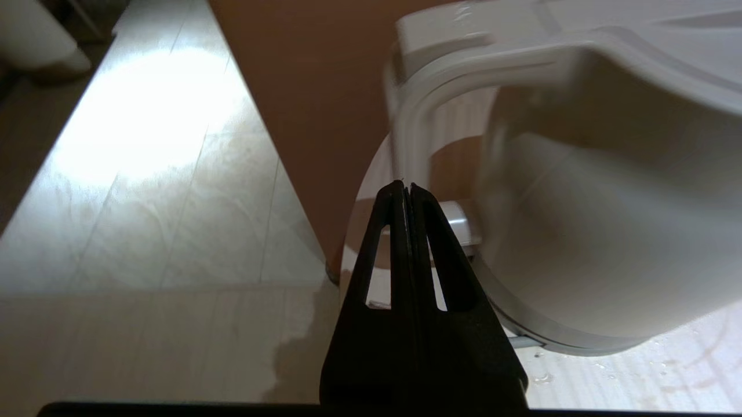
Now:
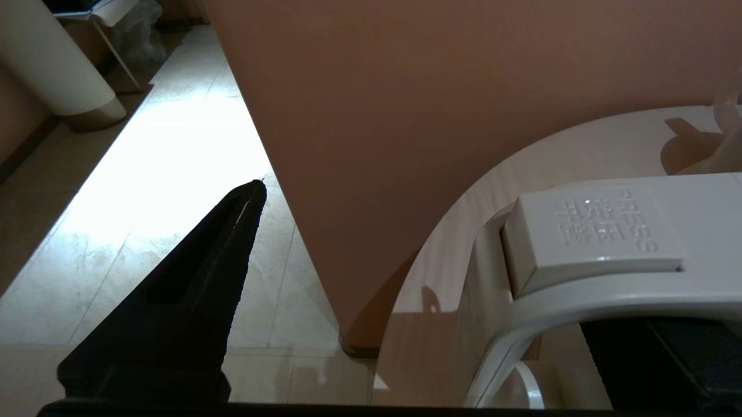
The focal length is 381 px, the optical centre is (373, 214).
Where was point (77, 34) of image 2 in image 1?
out of view
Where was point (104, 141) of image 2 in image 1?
[72, 95]
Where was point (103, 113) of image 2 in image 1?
[66, 65]
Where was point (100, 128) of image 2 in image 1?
[65, 82]
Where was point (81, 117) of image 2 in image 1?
[44, 69]
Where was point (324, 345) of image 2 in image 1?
[312, 276]
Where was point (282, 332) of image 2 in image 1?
[272, 268]
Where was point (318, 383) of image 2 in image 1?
[310, 311]
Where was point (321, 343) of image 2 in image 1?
[309, 275]
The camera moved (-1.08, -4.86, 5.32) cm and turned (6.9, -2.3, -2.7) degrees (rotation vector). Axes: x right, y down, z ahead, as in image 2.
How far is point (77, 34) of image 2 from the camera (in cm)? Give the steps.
Match in image 1: out of view, so can't triangulate
Depth ≈ 175.2 cm
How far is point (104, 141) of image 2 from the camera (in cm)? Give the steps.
Match in image 1: (72, 95)
Lens distortion: small
Corrected for the turn = (72, 95) rotated by (-6.9, 2.3, 2.7) degrees = (109, 134)
Parallax in y = 134 - 141 = -7 px, too small to triangulate
Depth ≈ 168.3 cm
